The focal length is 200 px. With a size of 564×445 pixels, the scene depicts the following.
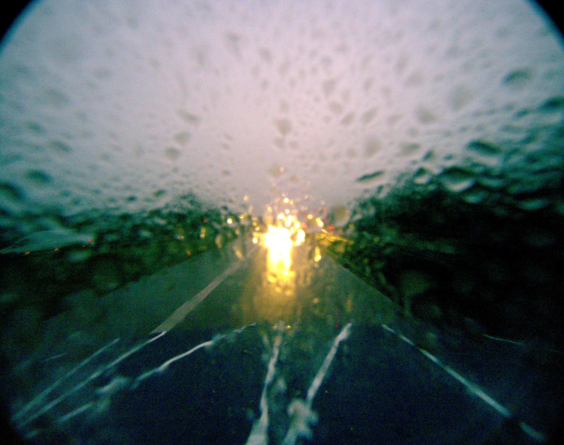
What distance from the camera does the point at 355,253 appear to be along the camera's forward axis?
8899 mm

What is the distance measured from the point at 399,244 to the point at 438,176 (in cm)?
3522

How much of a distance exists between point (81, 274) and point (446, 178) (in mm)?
42968

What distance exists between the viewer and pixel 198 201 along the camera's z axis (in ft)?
146

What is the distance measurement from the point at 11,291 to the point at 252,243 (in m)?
12.8

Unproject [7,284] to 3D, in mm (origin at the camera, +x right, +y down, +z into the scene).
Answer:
(-9562, 2066, 6865)

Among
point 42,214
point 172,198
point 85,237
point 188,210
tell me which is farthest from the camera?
point 188,210

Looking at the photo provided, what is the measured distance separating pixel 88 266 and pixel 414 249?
673 inches

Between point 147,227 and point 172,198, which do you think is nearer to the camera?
point 147,227

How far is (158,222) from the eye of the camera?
33637mm

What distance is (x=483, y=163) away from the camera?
29785mm

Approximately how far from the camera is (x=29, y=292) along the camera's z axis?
5777 millimetres

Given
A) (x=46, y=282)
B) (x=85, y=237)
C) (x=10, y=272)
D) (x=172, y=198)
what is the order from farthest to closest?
(x=172, y=198)
(x=85, y=237)
(x=10, y=272)
(x=46, y=282)

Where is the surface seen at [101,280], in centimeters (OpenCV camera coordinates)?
(-646, 199, 703)

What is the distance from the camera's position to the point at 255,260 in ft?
29.9

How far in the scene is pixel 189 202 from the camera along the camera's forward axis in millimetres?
42534

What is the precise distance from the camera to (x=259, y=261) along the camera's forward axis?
8846 mm

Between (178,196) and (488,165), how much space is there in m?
53.0

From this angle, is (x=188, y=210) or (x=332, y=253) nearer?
(x=332, y=253)

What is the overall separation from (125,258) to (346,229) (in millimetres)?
38259

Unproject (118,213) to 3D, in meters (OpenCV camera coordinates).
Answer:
(-28.55, -1.99, 34.32)

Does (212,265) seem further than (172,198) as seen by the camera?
No

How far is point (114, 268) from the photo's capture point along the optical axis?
8901mm
